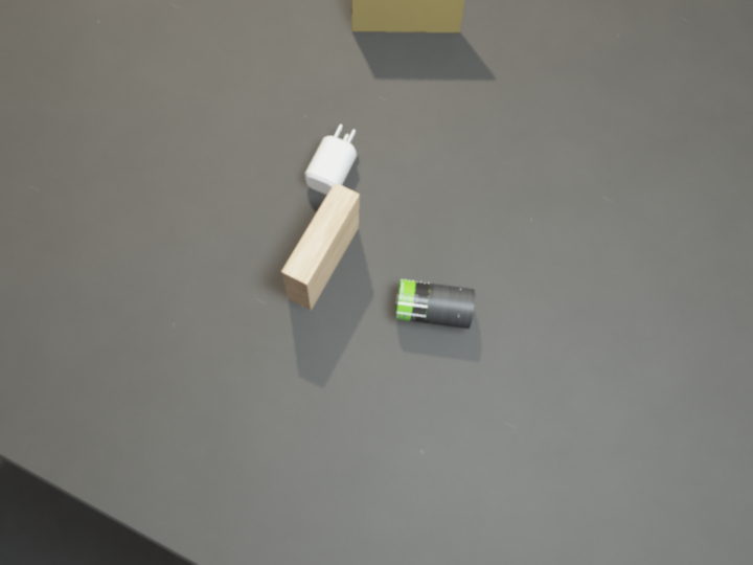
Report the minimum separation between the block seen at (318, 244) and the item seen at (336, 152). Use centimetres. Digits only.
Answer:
1.8
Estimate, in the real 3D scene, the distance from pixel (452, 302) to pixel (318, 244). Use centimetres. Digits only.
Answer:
11.7
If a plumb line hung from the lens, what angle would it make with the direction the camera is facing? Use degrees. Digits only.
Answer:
21
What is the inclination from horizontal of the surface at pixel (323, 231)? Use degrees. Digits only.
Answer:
0
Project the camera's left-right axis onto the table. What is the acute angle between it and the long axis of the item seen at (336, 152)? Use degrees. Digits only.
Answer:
67
